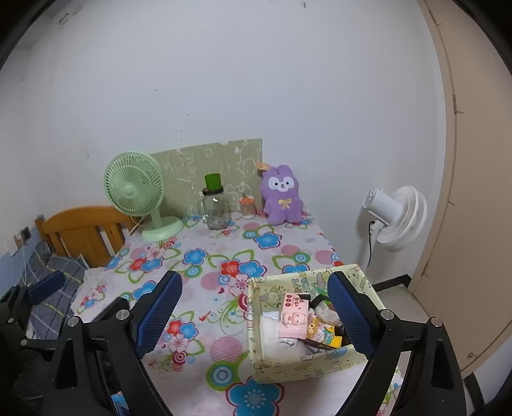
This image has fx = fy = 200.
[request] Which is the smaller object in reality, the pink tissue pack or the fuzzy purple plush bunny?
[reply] The pink tissue pack
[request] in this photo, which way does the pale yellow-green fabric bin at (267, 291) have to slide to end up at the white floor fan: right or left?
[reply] Right
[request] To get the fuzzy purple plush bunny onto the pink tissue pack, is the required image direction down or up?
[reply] Down
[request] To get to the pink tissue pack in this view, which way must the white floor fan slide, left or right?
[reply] Left
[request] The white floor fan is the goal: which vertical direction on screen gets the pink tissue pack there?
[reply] Up
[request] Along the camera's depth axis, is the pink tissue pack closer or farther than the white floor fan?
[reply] Closer
